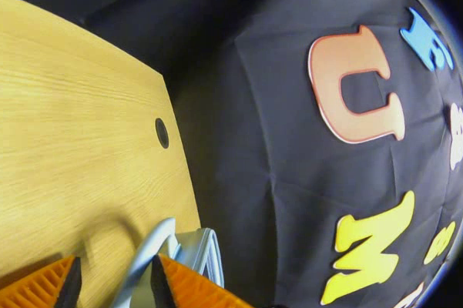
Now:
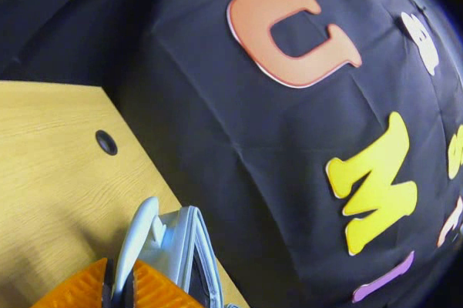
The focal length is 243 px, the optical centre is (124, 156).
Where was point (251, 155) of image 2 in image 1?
[281, 189]
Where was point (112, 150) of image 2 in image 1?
[165, 143]
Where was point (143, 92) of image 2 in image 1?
[205, 96]
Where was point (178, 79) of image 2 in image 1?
[244, 95]
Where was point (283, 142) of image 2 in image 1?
[314, 185]
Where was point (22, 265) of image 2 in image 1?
[69, 258]
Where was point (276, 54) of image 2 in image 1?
[339, 104]
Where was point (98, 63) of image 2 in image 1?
[169, 51]
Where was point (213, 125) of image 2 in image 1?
[259, 149]
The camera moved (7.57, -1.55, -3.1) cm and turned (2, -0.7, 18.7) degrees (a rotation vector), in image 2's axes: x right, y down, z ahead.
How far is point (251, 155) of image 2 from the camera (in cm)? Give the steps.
In image 1: (281, 189)
Lens distortion: too large to triangulate
Depth by eye ≈ 43.2 cm
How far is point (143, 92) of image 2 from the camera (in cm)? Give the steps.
In image 1: (205, 96)
Lens distortion: too large to triangulate
Depth by eye ≈ 48.1 cm
